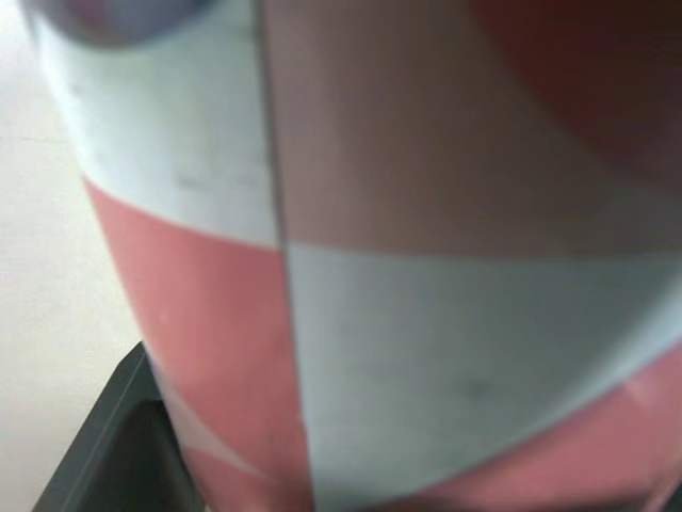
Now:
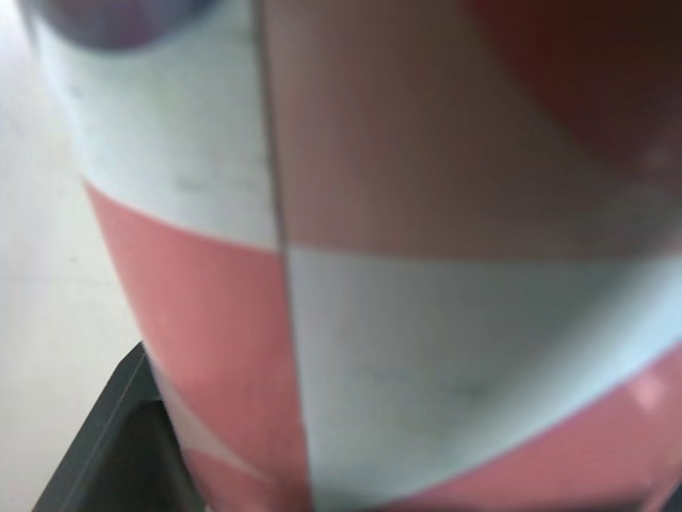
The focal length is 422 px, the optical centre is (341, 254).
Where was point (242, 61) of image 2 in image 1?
moved
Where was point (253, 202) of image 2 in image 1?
moved
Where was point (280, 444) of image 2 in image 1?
moved
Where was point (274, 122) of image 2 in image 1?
moved
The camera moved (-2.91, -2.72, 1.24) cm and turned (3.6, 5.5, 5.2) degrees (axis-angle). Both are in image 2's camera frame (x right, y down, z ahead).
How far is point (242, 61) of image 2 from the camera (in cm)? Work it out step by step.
Match in image 1: it moved, so can't triangulate
Estimated depth ≈ 4.9 cm
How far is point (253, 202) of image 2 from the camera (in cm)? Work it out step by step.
Match in image 1: it moved, so can't triangulate
Estimated depth ≈ 5.3 cm
